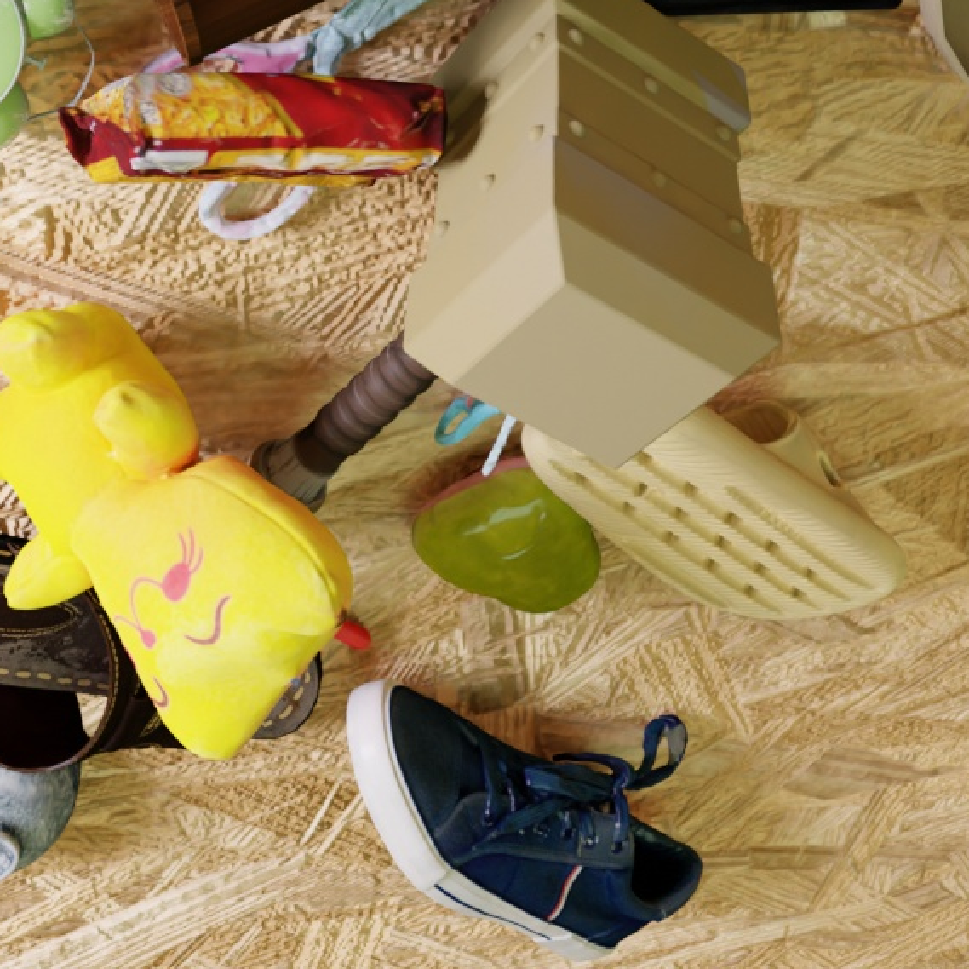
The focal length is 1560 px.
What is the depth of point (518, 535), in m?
0.778
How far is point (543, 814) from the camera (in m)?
0.831
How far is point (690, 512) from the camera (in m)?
0.746
